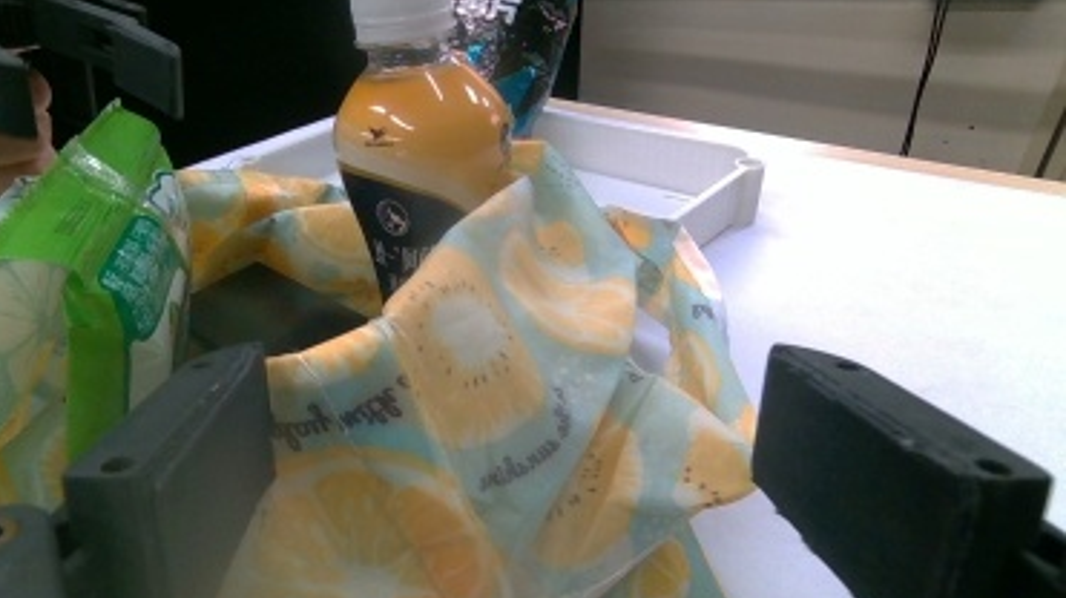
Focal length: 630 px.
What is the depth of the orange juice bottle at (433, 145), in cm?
20.0
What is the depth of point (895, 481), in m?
0.068
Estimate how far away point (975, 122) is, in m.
1.220
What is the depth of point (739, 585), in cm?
19.5
